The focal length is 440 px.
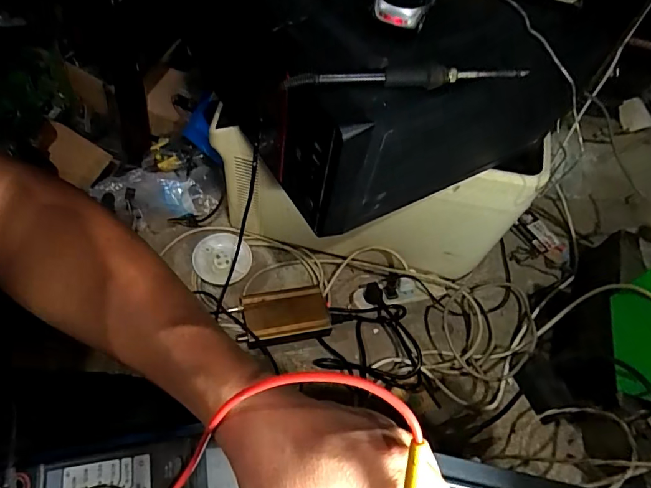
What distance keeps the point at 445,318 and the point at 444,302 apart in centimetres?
3.0

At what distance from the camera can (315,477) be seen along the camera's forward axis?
0.188 metres

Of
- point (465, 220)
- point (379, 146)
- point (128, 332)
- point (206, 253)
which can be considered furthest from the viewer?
point (206, 253)

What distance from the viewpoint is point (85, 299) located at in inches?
9.63

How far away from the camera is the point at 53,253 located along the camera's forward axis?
24.4 cm

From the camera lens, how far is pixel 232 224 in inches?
34.22

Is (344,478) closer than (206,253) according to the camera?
Yes

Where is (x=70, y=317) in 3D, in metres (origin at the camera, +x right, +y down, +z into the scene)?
(-0.154, 0.044, 0.252)

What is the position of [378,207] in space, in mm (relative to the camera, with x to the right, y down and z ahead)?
(61, -43, 521)

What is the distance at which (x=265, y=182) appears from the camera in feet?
2.316

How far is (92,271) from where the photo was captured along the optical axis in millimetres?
240

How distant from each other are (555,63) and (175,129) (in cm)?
71.6

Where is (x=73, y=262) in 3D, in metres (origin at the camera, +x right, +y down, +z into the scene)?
(-0.145, 0.011, 0.240)

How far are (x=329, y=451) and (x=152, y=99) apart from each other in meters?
0.899

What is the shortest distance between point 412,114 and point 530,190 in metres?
0.305

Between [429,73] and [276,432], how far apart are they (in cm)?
32.4

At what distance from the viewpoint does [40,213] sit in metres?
0.254

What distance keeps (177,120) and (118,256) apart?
71.5 centimetres

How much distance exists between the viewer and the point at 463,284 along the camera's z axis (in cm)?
85.7

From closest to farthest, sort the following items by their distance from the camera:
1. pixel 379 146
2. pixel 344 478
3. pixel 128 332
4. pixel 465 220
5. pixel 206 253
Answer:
pixel 344 478 < pixel 128 332 < pixel 379 146 < pixel 465 220 < pixel 206 253

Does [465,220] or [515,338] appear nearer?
[465,220]

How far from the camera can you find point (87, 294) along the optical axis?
24.3 cm
